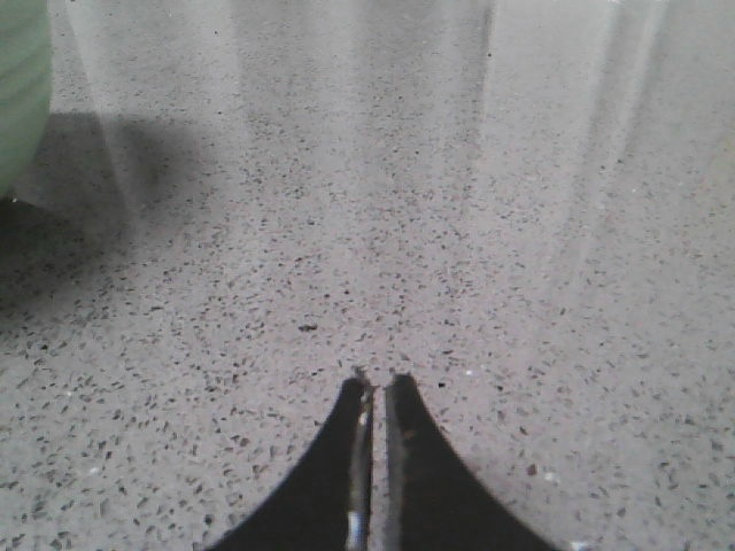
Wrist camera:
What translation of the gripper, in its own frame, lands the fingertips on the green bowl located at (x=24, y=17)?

left by 4.5 inches, up by 3.2 inches, forward by 4.2 inches

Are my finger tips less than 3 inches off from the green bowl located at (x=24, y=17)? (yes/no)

no

